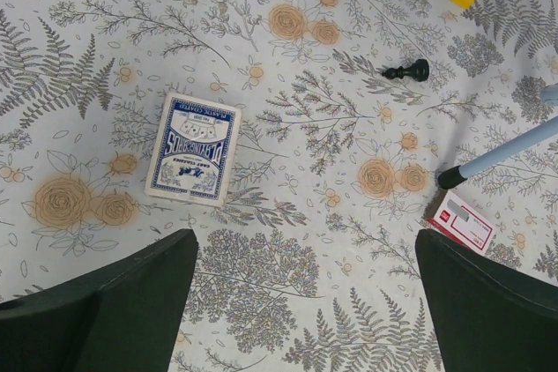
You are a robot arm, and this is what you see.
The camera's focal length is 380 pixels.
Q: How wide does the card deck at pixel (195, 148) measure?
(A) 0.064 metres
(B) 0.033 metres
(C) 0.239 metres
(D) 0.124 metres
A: A
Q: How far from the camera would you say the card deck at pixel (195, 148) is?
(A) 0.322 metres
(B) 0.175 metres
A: A
